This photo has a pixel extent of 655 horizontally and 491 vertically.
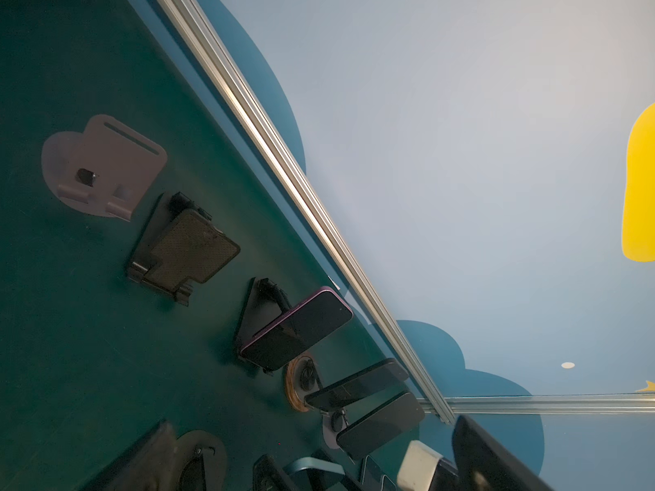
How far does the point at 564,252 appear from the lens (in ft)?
1.606

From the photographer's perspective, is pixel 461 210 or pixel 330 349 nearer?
pixel 461 210

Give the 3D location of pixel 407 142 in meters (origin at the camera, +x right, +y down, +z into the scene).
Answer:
(0.118, -0.140, 0.431)

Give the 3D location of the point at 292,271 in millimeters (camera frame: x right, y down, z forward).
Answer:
(-69, 50, 514)

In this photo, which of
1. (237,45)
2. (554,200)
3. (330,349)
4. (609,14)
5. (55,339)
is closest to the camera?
(55,339)

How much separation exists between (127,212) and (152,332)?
0.390 ft

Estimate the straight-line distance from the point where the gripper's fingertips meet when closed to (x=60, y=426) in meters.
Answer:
0.251

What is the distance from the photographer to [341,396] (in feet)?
1.286

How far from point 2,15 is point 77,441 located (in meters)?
0.366

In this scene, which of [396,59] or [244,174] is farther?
[244,174]

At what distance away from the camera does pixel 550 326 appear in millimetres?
600

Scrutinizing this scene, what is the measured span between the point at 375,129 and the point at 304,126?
0.359 feet

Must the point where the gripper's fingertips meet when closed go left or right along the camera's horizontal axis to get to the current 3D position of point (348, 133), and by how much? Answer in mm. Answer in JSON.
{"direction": "right", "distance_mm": 36}

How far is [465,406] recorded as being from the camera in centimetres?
84.3

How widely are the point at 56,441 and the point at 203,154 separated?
1.142 feet

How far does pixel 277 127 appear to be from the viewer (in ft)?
1.490

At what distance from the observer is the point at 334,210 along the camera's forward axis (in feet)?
1.737

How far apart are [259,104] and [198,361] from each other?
1.104 ft

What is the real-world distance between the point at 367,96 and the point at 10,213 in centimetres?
40.4

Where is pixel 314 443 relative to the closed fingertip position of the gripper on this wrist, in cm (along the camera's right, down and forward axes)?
(-1.7, 25.0, 34.4)

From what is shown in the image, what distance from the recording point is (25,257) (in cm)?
21.7

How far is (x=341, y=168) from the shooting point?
47.6cm

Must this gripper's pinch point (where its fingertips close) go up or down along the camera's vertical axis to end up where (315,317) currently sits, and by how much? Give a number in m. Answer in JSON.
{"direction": "down", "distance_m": 0.027}

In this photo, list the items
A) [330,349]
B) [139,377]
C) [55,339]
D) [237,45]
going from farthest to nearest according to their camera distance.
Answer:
[330,349], [237,45], [139,377], [55,339]

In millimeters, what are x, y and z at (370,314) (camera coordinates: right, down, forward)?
(97, 149, 620)

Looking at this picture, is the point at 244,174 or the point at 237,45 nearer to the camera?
the point at 237,45

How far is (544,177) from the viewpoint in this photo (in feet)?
1.394
